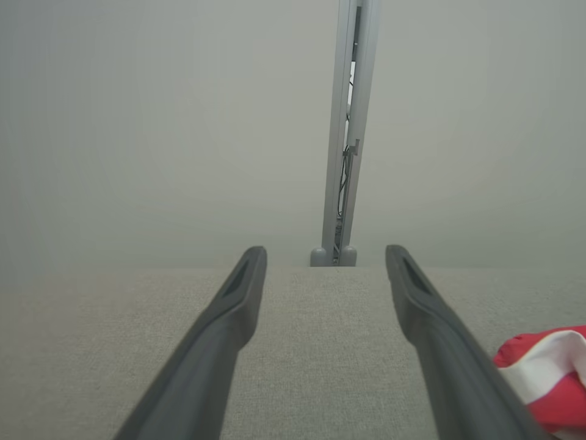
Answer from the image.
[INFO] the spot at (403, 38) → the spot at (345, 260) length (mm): 500
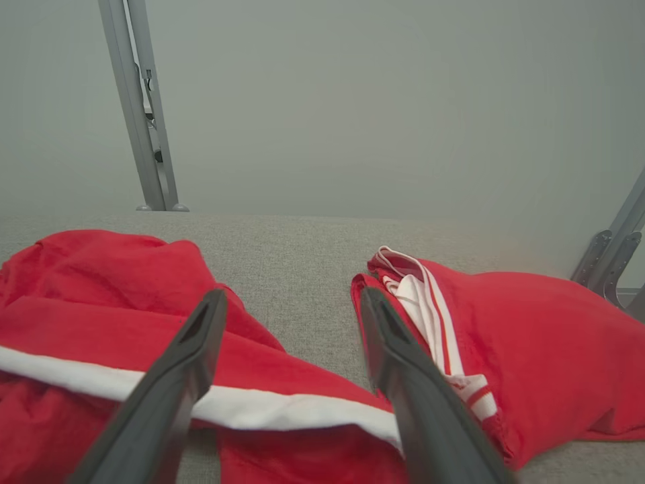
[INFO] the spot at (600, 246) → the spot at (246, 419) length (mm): 930
